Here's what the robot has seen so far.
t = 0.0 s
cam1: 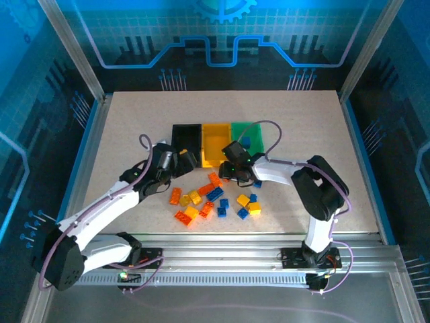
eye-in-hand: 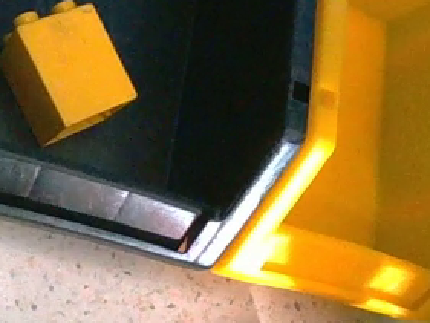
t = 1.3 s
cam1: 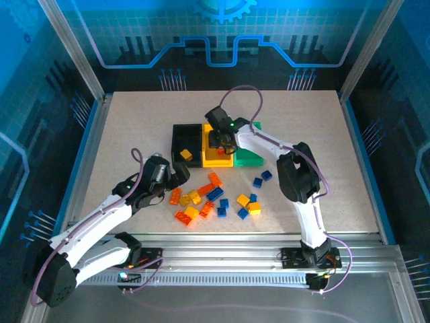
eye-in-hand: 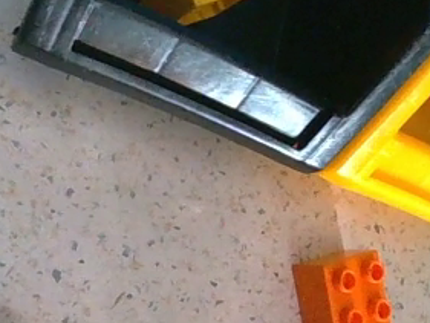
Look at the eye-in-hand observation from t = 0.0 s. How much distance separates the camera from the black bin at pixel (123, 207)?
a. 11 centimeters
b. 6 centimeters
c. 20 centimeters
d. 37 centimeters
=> c
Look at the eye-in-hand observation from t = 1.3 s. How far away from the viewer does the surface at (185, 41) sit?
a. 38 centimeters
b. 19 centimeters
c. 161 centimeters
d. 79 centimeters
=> b
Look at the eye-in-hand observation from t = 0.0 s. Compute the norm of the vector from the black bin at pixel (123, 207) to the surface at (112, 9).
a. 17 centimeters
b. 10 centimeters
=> b
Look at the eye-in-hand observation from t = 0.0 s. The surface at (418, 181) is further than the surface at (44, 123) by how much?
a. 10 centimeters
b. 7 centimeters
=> a
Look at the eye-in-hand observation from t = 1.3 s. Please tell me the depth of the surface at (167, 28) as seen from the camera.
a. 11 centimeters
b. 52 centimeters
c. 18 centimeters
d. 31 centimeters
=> c
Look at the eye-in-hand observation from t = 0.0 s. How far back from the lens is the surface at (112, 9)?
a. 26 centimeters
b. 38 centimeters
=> a
